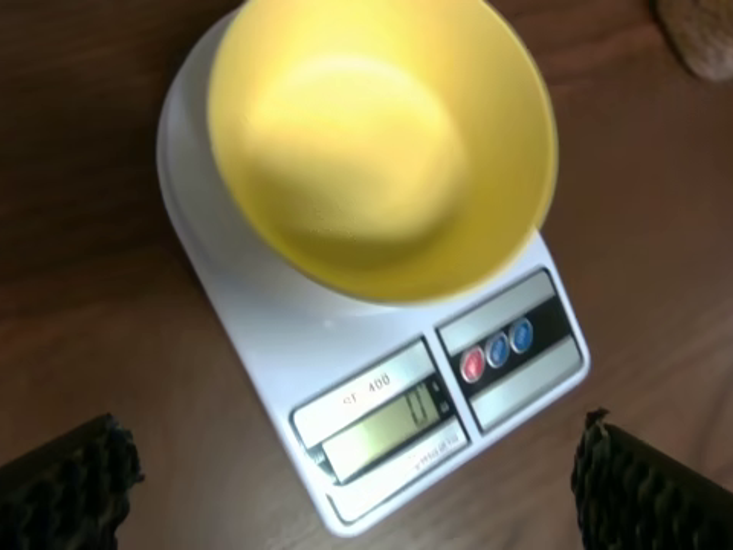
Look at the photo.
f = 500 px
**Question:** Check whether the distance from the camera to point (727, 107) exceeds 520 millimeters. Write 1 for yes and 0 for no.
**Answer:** 0

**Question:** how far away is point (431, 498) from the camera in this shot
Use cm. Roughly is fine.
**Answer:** 23 centimeters.

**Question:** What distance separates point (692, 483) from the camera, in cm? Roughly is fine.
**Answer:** 7 centimeters.

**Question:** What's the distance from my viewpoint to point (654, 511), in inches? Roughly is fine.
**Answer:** 3 inches.

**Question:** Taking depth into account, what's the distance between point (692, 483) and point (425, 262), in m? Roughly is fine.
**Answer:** 0.13 meters.

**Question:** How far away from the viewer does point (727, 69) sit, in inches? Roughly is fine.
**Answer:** 12 inches.

